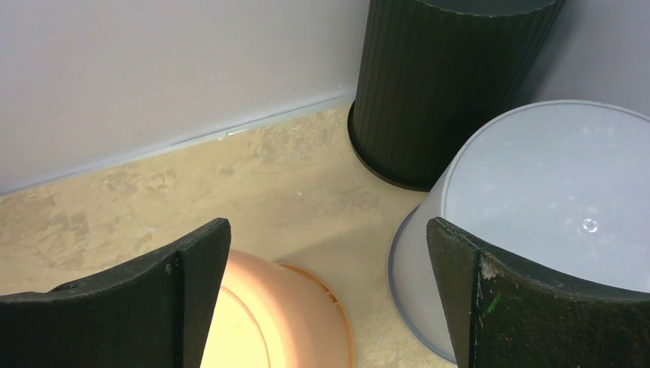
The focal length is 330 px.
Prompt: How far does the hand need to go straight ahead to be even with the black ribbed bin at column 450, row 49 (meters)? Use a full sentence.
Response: In the gripper's forward direction, the gap from the tips to the black ribbed bin at column 450, row 49 measures 0.210 m.

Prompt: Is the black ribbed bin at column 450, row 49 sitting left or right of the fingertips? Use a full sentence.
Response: To center on the black ribbed bin at column 450, row 49, the arm must translate right.

